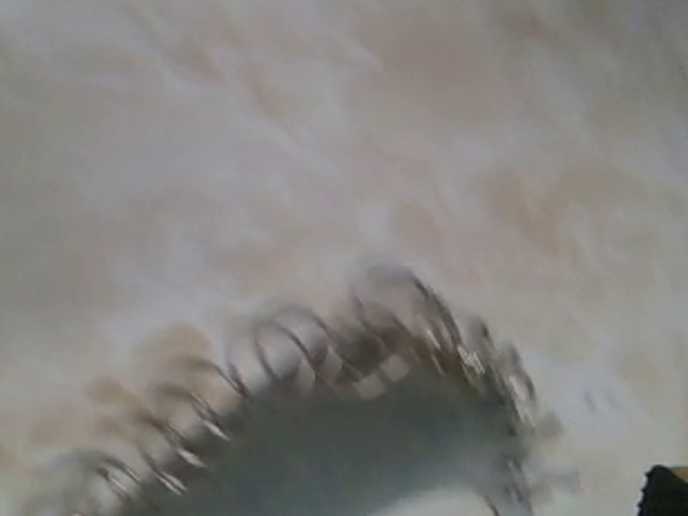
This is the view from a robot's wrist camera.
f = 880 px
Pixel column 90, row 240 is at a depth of 260 mm.
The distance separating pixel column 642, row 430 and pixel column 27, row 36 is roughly 254 mm.
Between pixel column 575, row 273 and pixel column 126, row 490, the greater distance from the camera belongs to pixel column 575, row 273.
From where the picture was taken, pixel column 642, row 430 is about 337 mm away.
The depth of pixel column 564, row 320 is 335 mm.
